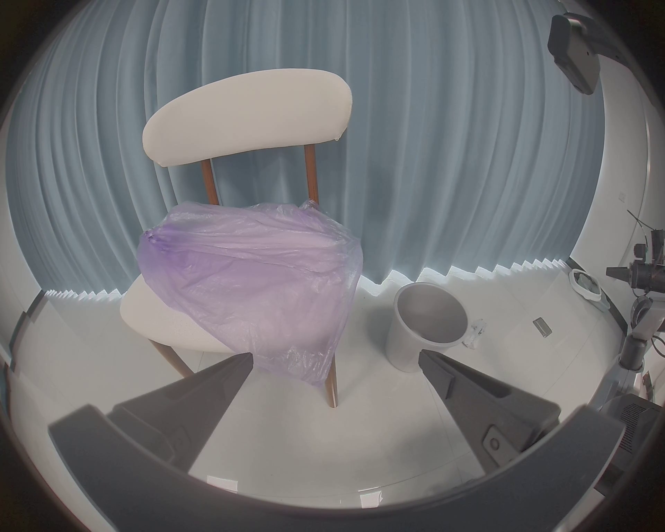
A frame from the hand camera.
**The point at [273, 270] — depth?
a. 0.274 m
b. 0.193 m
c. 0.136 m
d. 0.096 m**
a

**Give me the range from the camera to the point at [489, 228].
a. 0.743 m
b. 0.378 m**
a

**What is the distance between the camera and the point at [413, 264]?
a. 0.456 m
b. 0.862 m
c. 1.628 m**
b

